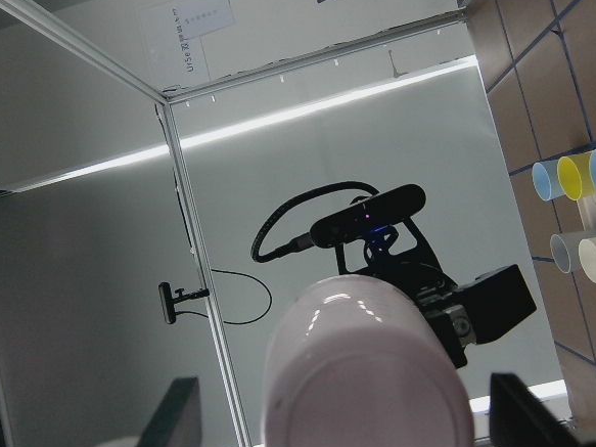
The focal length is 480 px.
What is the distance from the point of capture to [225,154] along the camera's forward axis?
2430 millimetres

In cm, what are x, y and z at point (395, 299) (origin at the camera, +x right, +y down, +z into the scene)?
(3.3, 2.6, 16.3)

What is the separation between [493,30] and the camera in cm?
115.2

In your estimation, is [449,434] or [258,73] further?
[258,73]

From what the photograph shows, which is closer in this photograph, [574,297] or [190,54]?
[574,297]

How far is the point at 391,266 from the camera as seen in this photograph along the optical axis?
324mm

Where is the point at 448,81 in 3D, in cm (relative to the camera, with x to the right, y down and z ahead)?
(72.3, -68.4, 226.4)

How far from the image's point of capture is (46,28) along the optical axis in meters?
0.89

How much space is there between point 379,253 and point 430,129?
2.07m

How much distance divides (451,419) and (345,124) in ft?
7.45

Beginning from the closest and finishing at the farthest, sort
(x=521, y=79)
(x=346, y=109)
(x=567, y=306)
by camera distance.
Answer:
(x=521, y=79)
(x=567, y=306)
(x=346, y=109)

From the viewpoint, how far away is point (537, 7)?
91.3 centimetres

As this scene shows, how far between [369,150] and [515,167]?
44.00 inches

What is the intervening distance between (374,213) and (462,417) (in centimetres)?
22.4

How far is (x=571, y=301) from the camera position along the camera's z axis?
1106 mm

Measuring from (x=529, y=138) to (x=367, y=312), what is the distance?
1125mm

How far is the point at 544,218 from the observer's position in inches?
44.94

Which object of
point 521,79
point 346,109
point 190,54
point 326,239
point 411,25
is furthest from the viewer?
point 190,54

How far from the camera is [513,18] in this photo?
3.372 ft

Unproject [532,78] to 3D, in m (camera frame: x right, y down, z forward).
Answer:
(0.507, -0.314, 1.013)

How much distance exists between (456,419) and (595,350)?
1.13 meters

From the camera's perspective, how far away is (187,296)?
1449 millimetres

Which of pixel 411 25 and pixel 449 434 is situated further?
pixel 411 25
